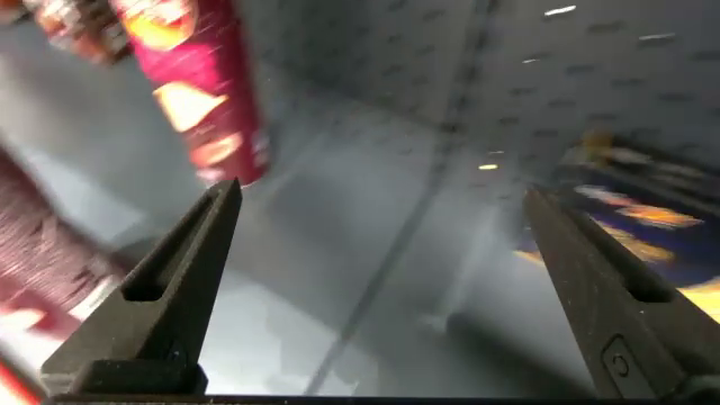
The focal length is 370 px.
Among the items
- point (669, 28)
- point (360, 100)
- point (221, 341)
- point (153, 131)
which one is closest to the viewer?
point (669, 28)

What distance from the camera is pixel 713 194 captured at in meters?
0.21

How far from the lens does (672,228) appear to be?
0.714ft

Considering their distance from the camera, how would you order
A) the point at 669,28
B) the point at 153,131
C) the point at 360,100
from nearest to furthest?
the point at 669,28, the point at 360,100, the point at 153,131

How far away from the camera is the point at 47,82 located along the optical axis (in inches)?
16.95

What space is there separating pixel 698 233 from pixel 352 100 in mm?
262

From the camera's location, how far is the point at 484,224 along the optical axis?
31.9cm

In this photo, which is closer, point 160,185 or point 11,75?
point 160,185

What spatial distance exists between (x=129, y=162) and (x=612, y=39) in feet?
1.33

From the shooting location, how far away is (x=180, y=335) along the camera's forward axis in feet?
0.26

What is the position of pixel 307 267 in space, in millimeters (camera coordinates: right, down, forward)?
(-41, 51, 290)

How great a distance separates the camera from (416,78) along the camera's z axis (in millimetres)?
280

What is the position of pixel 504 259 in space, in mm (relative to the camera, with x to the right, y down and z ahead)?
(120, 47, 300)

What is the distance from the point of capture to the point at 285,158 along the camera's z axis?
1.178ft

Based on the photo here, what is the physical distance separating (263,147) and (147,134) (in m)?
0.16

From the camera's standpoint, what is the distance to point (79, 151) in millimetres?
370

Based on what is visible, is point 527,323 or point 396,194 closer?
point 527,323

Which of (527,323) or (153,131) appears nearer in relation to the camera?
(527,323)

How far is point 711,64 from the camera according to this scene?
18.2 centimetres

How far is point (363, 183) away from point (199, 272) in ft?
0.86

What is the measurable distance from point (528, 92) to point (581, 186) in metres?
0.07

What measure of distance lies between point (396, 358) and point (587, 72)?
21.7 centimetres

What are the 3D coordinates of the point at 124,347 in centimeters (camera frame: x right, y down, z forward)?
(-4.2, 2.6, 6.4)
